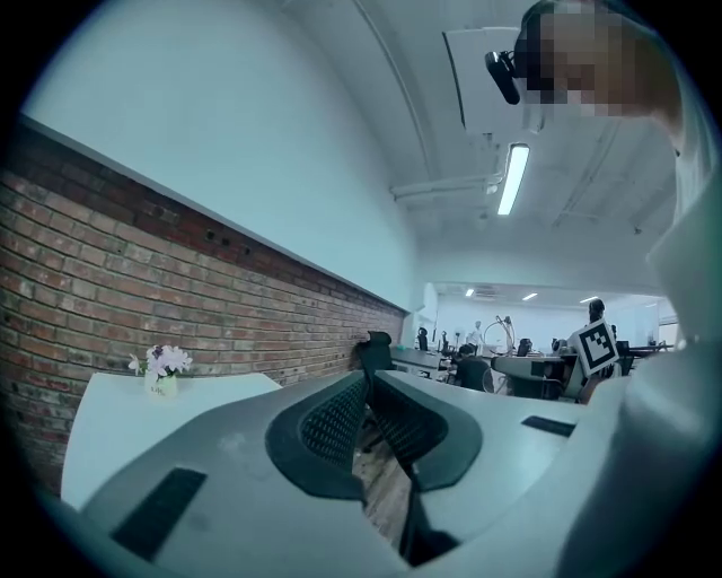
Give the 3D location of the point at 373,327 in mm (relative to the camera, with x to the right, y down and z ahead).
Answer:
(135, 486, 2069)

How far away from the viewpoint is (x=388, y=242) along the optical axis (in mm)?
1968

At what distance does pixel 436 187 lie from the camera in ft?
5.90

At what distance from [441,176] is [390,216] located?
3.569ft

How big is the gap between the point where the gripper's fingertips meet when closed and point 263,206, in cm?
82.8

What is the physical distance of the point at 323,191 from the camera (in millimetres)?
976

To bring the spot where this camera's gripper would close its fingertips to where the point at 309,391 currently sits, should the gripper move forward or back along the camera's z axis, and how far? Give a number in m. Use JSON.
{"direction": "back", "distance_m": 0.031}

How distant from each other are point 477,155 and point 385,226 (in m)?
1.58

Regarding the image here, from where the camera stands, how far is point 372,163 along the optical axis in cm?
152.2

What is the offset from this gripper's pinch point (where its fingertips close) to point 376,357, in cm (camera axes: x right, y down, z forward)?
(12.8, 65.6, 157.3)

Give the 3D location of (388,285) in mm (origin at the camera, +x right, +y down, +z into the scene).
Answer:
(308, -44, 2028)

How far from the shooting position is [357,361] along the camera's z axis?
1735 mm

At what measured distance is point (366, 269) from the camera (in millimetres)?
1525

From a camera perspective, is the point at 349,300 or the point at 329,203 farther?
the point at 349,300

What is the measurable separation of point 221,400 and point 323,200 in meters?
1.15

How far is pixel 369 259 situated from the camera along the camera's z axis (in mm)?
1562

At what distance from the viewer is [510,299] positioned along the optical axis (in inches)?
189.00

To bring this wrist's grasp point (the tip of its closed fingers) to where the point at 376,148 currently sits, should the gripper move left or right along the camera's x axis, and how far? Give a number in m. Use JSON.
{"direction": "right", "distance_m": 0.138}

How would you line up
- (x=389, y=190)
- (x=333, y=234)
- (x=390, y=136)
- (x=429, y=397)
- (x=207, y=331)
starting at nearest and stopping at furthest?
(x=429, y=397) < (x=207, y=331) < (x=333, y=234) < (x=390, y=136) < (x=389, y=190)

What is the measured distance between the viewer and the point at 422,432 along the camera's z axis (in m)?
0.06

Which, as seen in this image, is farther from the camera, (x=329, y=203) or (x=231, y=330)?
(x=329, y=203)

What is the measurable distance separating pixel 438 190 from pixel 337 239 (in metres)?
1.58

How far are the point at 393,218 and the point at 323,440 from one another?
2.26 m

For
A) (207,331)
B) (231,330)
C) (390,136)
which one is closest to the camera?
(207,331)

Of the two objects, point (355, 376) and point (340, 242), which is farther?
point (340, 242)

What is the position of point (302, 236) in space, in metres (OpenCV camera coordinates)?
(-0.328, -0.286, 0.880)

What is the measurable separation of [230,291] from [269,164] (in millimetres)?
627
